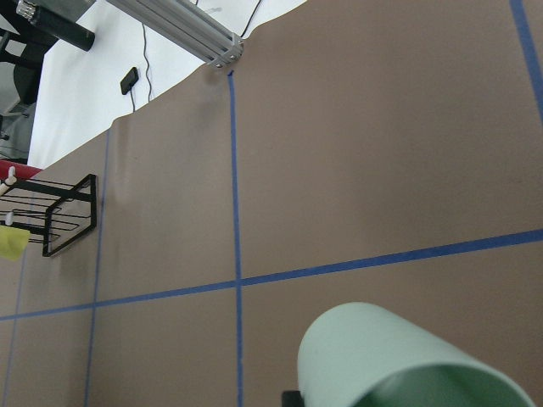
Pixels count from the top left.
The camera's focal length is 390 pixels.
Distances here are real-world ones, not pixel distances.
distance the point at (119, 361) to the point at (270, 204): 49.1cm
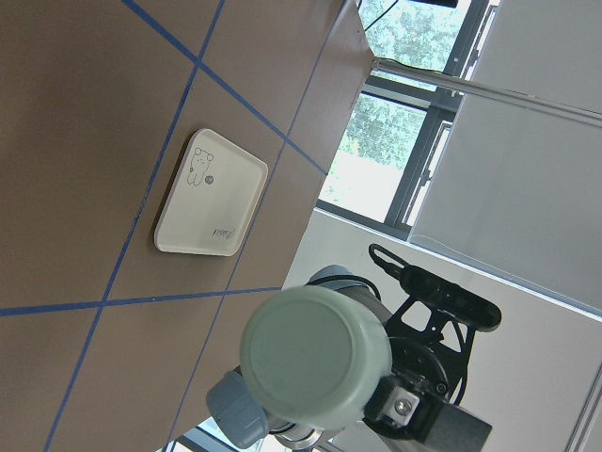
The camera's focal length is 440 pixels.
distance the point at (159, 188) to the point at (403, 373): 49.1cm
